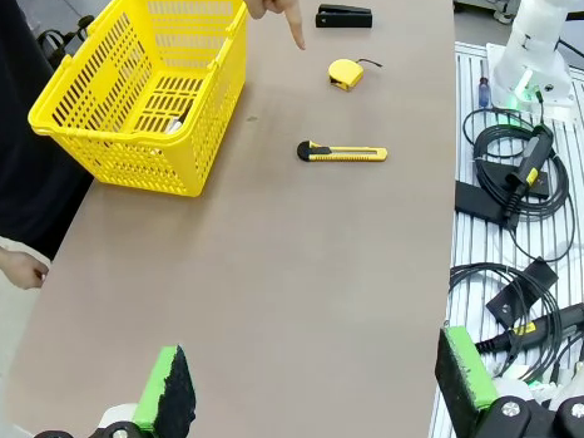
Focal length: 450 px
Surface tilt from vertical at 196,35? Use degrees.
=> 1°
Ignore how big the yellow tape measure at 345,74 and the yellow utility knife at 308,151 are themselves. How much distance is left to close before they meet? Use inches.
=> 5 inches
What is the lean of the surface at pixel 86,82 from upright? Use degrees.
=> 8°
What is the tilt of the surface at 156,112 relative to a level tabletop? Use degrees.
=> 1°
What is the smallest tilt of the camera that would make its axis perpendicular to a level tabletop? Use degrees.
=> 30°
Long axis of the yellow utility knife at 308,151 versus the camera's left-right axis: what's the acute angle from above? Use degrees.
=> 7°
